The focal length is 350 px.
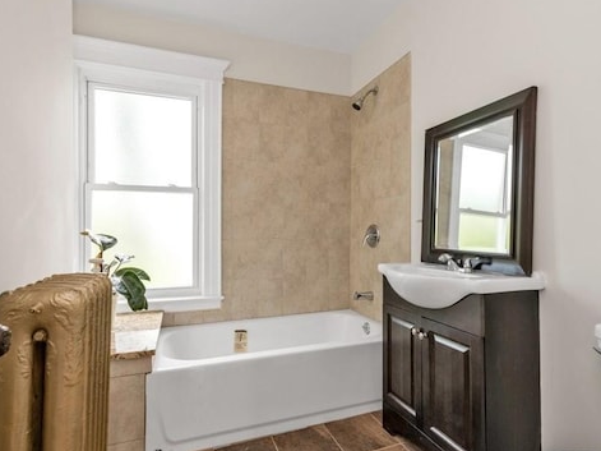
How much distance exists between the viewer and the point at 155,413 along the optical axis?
1.75m

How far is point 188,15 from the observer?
98.5 inches

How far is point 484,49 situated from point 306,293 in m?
1.98

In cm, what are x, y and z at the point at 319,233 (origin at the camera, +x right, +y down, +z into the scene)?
(16, 7, 291)

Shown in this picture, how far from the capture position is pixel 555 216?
1413mm

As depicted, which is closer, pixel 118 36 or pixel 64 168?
pixel 64 168

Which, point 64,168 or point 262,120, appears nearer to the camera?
point 64,168

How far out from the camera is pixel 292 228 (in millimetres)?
2834

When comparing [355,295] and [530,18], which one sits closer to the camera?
[530,18]

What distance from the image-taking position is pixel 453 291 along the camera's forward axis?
1.41 metres

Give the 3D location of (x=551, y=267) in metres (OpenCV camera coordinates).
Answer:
(1.01, 0.17, 1.42)

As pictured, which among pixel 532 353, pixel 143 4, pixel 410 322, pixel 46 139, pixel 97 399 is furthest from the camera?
pixel 143 4

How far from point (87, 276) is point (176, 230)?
161 centimetres

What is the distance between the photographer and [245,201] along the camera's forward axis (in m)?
2.71

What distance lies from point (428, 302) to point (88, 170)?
7.47ft

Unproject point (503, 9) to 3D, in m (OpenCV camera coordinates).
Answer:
(0.93, -0.98, 1.66)

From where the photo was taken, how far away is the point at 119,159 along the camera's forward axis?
2.49m

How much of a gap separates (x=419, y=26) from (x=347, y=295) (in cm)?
200

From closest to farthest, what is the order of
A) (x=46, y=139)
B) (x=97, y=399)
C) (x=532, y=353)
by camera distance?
(x=97, y=399), (x=46, y=139), (x=532, y=353)

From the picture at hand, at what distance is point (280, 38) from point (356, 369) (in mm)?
2449

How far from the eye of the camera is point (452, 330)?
4.89ft

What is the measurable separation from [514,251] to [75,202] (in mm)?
2447

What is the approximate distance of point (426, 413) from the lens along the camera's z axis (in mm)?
1635
